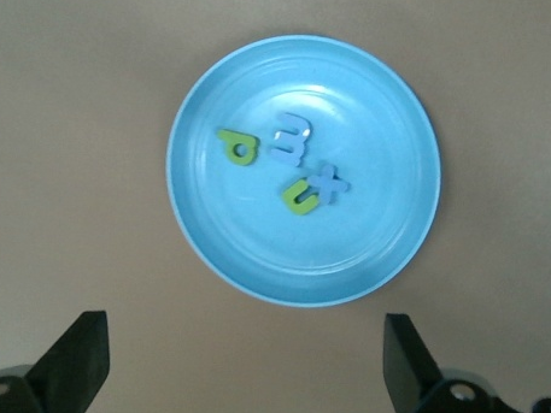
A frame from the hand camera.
What's the range from the camera to the blue plate at (404, 231)?
A: 531 millimeters
B: 336 millimeters
B: 336 millimeters

Is the blue plate at (404, 231) on the gripper's right or left side?
A: left
B: right
B: right

